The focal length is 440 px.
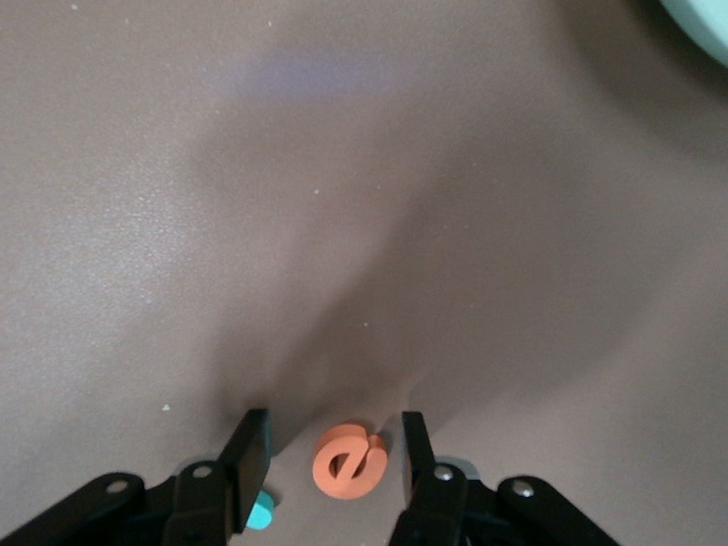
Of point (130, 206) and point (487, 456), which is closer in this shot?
point (130, 206)

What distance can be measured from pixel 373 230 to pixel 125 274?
80mm

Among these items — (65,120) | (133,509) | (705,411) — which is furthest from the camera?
(705,411)

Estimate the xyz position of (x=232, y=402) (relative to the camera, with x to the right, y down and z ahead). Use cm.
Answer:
(-4.6, 4.4, 15.1)

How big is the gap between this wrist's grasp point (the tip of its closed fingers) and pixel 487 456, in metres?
0.059

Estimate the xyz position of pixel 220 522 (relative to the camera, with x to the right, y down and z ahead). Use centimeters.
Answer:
(-3.0, 5.1, 9.0)

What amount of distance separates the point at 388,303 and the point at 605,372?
9.1 cm

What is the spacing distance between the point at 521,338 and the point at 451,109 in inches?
3.32

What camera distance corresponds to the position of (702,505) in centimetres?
18.8

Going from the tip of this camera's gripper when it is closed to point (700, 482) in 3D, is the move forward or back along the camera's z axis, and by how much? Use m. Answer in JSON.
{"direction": "forward", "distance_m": 0.021}

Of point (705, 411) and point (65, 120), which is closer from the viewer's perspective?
point (65, 120)

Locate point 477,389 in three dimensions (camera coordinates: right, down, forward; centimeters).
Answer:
(4.1, 4.3, 16.3)

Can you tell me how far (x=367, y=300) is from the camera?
150 millimetres

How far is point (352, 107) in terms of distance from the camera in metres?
0.137

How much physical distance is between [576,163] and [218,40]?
121 mm

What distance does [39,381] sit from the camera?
141mm

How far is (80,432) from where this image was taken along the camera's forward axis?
0.146m

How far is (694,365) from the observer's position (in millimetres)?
173

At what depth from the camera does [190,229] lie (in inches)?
5.44

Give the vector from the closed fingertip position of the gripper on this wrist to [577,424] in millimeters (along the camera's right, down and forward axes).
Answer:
(93, -1, 8)

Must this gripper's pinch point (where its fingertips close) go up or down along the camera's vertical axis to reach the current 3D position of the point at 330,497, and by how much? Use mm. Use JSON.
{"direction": "down", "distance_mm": 24}

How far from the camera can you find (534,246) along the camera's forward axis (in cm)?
15.4

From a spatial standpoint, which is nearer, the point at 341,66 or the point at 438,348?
the point at 341,66

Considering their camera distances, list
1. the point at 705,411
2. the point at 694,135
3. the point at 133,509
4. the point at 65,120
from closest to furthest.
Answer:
the point at 133,509 < the point at 65,120 < the point at 694,135 < the point at 705,411

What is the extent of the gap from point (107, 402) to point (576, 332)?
6.57 inches

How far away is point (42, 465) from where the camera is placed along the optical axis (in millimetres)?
147

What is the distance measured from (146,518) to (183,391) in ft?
0.159
